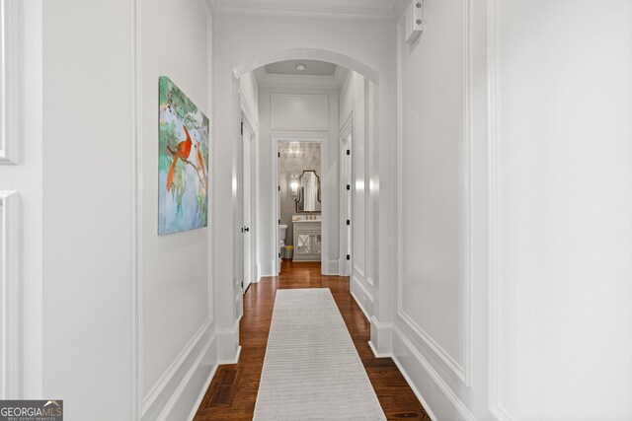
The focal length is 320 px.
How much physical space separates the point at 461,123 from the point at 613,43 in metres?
0.71

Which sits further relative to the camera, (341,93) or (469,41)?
(341,93)

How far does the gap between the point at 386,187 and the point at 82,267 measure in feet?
6.62

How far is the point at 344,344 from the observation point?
8.99 feet

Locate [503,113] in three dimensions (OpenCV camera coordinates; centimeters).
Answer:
(72, -37, 125)

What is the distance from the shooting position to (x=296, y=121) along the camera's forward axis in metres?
5.19

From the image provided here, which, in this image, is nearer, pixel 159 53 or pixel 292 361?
pixel 159 53

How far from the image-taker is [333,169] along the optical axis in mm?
5285

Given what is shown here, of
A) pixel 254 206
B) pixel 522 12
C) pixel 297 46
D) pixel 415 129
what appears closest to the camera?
pixel 522 12

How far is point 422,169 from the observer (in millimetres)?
2000

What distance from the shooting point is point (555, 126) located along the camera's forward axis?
1007mm

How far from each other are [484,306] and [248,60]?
227 centimetres

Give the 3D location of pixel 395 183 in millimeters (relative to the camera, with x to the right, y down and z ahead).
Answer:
(610, -205, 2486)

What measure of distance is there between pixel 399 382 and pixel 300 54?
8.38ft

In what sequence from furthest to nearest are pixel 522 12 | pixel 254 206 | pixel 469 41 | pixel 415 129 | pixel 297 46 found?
pixel 254 206 → pixel 297 46 → pixel 415 129 → pixel 469 41 → pixel 522 12

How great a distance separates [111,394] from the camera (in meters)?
1.11

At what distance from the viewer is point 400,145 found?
2.37 meters

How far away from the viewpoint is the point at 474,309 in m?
1.42

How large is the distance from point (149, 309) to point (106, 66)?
36.9 inches

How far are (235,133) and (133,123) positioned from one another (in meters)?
1.37

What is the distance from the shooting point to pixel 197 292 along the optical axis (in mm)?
2021

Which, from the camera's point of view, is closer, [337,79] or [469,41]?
[469,41]

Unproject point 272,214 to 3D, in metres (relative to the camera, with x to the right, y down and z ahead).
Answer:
(-0.70, 0.06, 5.15)
